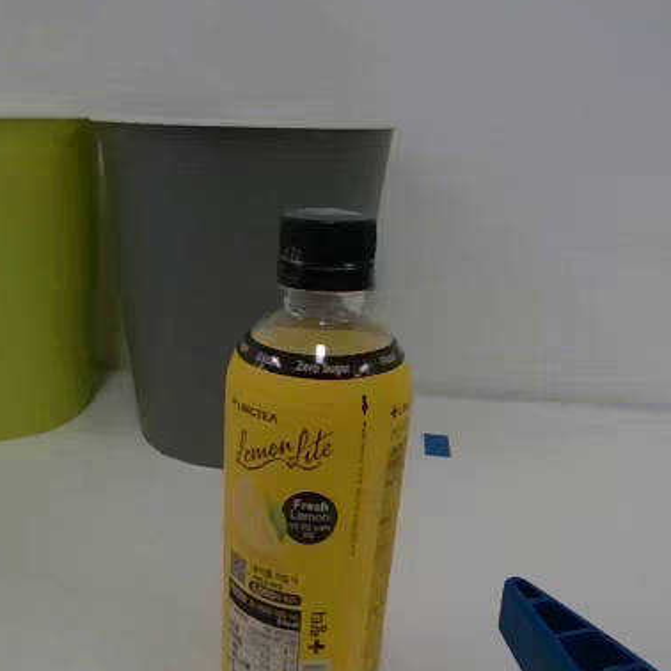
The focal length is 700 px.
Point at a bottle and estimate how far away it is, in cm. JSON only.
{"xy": [315, 412], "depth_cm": 20.7}
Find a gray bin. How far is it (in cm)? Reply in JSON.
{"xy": [196, 231], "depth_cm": 41.3}
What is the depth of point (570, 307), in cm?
58.5
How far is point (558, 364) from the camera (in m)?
0.607
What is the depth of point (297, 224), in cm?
20.5
